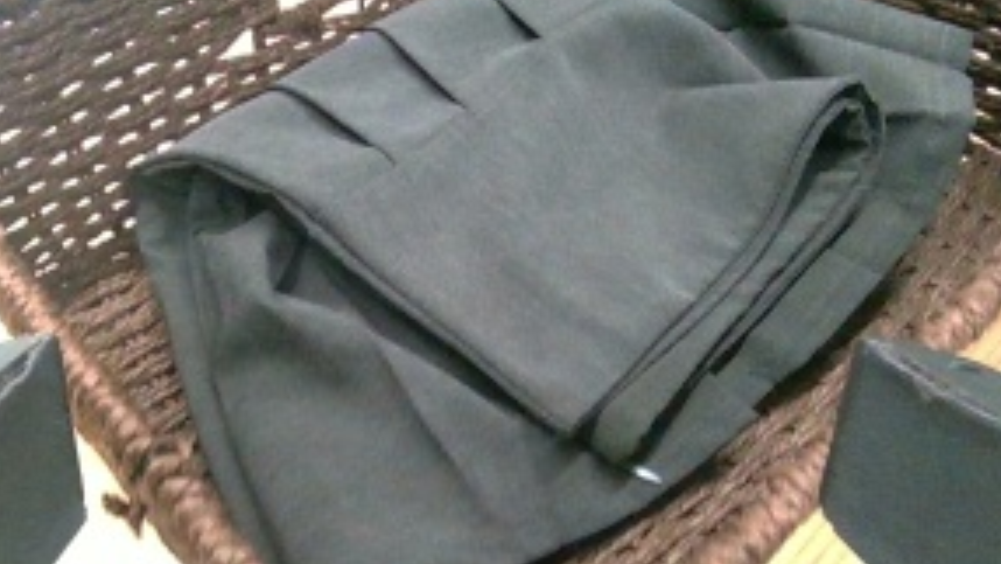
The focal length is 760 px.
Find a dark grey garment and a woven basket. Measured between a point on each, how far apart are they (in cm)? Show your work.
Dark grey garment: pixel (509, 246), depth ≈ 26.3 cm
Woven basket: pixel (19, 89), depth ≈ 25.6 cm
Gap across the image ≈ 17.5 cm
Depth gap = 26.3 - 25.6 = 0.7 cm
Distance = sqrt(gap across the image^2 + depth gap^2) = sqrt(17.5^2 + 0.7^2) = 17.5 cm
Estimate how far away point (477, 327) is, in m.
0.24
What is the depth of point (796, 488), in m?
0.13
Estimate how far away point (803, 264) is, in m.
0.28
